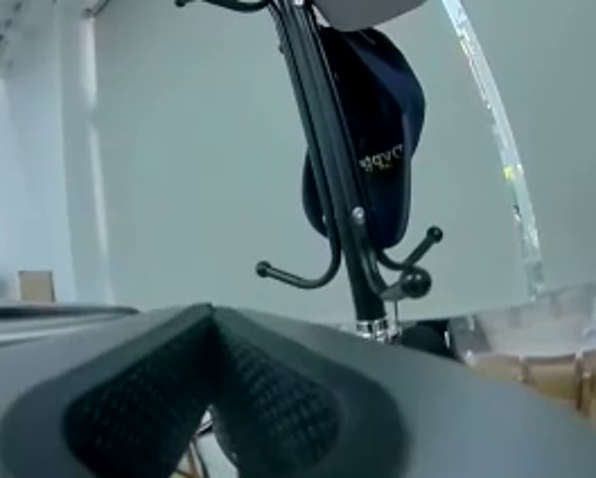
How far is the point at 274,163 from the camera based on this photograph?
112.5cm

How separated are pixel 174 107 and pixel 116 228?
0.72 metres

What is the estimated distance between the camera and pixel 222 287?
130.6 centimetres

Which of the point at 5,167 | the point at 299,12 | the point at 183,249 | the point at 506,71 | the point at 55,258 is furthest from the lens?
the point at 5,167

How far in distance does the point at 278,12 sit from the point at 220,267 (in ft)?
3.47

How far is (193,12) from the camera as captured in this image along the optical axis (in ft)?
3.94

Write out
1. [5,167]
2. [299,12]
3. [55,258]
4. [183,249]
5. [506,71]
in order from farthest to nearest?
[5,167], [55,258], [183,249], [506,71], [299,12]

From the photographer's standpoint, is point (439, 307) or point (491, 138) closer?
point (491, 138)

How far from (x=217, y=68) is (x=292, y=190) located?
1.889 feet

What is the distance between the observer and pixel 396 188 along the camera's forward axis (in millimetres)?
357

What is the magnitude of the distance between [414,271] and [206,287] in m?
1.20

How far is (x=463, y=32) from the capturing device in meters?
0.79

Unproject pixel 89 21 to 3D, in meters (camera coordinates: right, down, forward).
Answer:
(-1.282, -1.325, 1.574)

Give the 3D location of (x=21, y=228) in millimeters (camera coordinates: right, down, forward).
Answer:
(-1804, 28, 1841)

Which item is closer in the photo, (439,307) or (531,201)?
(531,201)

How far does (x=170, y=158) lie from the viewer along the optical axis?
4.458 ft

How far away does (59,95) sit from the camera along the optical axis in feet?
4.76

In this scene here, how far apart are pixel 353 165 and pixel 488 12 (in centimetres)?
78.8

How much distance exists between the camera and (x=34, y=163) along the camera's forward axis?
1658 millimetres

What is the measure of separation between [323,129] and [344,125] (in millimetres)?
23

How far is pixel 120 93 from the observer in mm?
1492

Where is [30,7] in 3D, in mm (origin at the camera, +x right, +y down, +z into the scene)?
(-1802, -1514, 1511)

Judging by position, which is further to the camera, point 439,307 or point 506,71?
point 439,307
